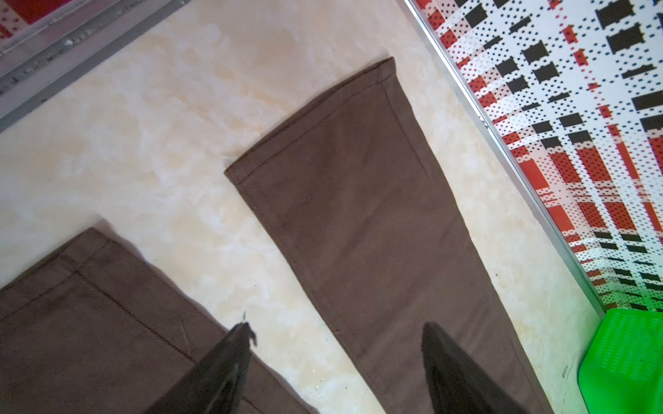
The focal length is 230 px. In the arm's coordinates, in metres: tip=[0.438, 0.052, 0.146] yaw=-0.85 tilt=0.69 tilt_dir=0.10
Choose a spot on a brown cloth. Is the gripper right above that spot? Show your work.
Brown cloth: pixel (342, 184)
Going straight down, the gripper lands at: (272, 273)
Offset right in the picture ≈ 0.070 m
Offset up in the picture ≈ 0.082 m
Picture right, in the arm's axes = (cos(yaw), sin(yaw)) = (cos(-0.85), sin(-0.85)) = (0.660, -0.751)
Picture up, in the arm's axes = (-sin(yaw), cos(yaw)) = (0.751, 0.660)
Move = offset right × picture right + offset up × picture up = 0.070 × (0.660, -0.751) + 0.082 × (0.751, 0.660) = (0.108, 0.002) m
Goal = tip + move = (0.438, 0.052) + (0.108, 0.002) = (0.546, 0.054) m
Distance to move = √(0.108² + 0.002²) = 0.108 m
Lined up (within 0.02 m)? 0.108 ≥ 0.02, so no
